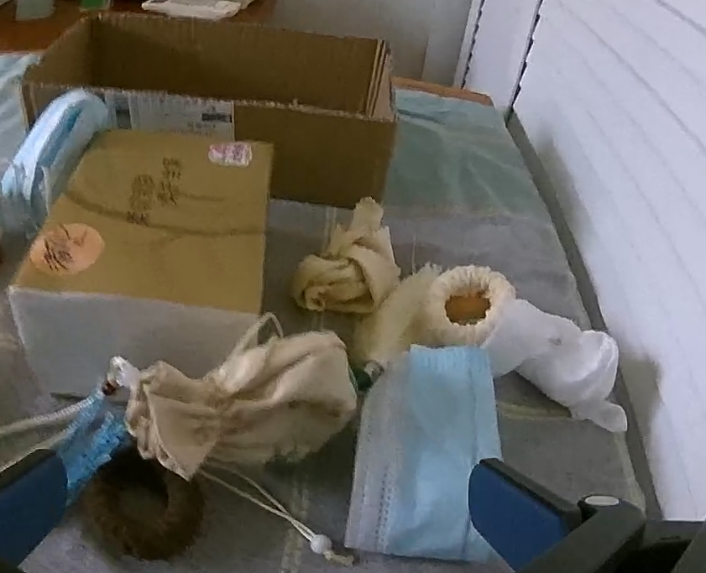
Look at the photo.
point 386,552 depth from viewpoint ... 21 cm
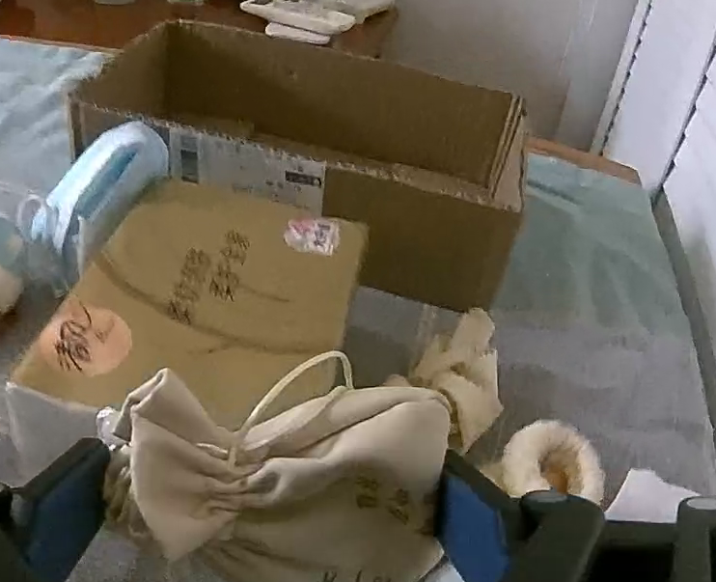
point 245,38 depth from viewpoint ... 42 cm
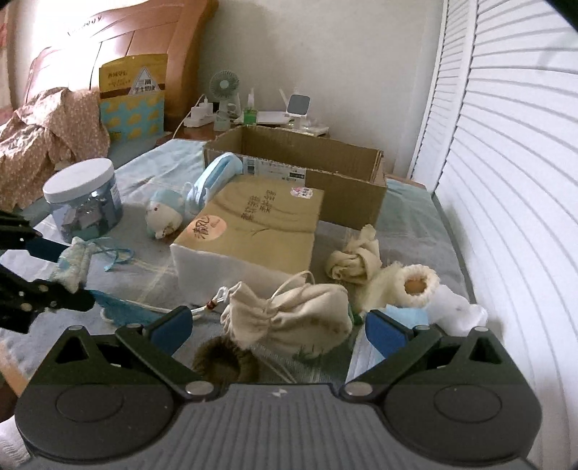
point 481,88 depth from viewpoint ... 28 cm
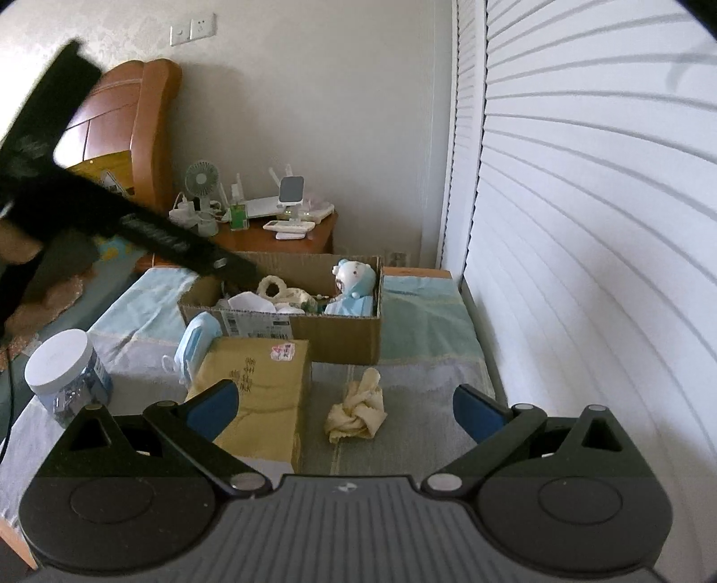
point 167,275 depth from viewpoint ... 55 cm
